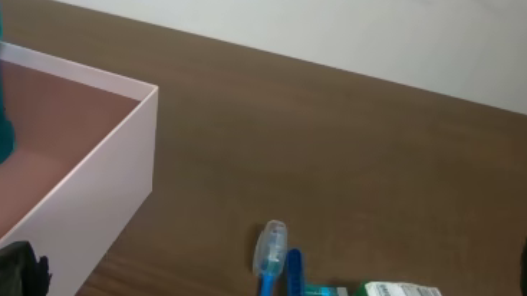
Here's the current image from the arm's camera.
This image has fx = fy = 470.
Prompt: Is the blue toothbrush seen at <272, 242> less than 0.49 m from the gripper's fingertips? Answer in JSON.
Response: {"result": true}

